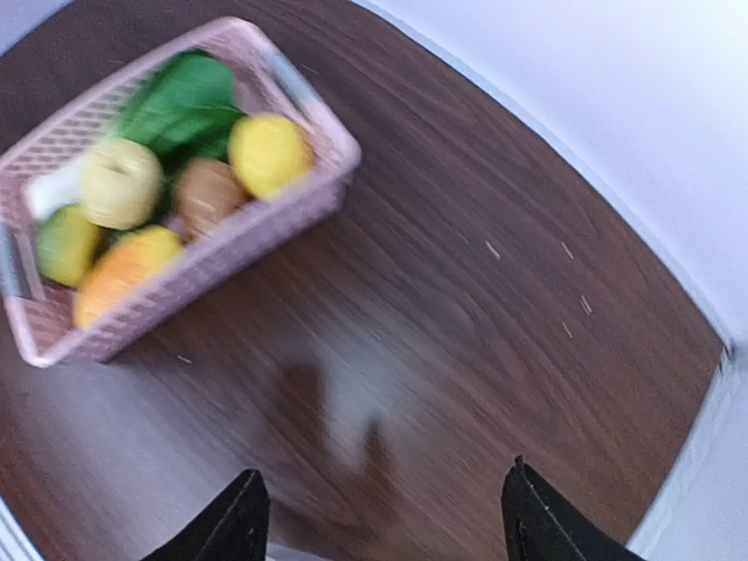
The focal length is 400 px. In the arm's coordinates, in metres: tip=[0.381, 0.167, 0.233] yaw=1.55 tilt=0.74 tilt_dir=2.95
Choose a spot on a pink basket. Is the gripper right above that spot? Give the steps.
Pink basket: at (61, 145)
Spot straight below the gripper: (345, 432)
Offset right in the picture ≈ -0.278 m
Offset up in the picture ≈ 0.230 m
Picture right, in the arm's axes = (cos(yaw), sin(yaw)) = (cos(1.55), sin(1.55)) = (0.021, 1.000)
Picture up, in the arm's axes = (-sin(yaw), cos(yaw)) = (-1.000, 0.021)
Move = offset right · picture right + offset up · picture up = -0.278 · (0.021, 1.000) + 0.230 · (-1.000, 0.021) = (-0.236, -0.273) m
Target = tip + move = (0.381, 0.167) + (-0.236, -0.273) = (0.145, -0.106) m
Length of the move = √((-0.236)² + (-0.273)²) = 0.361 m
Lined up (within 0.02 m)? 0.361 ≥ 0.02, so no
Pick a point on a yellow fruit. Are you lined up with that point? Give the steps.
Yellow fruit: at (269, 149)
Spot straight below the gripper: (345, 432)
Offset right in the picture ≈ -0.066 m
Offset up in the picture ≈ 0.214 m
Picture right, in the arm's axes = (cos(yaw), sin(yaw)) = (cos(1.55), sin(1.55)) = (0.021, 1.000)
Picture up, in the arm's axes = (-sin(yaw), cos(yaw)) = (-1.000, 0.021)
Move = offset right · picture right + offset up · picture up = -0.066 · (0.021, 1.000) + 0.214 · (-1.000, 0.021) = (-0.215, -0.062) m
Target = tip + move = (0.381, 0.167) + (-0.215, -0.062) = (0.166, 0.105) m
Length of the move = √((-0.215)² + (-0.062)²) = 0.224 m
Lined up (within 0.02 m)? 0.224 ≥ 0.02, so no
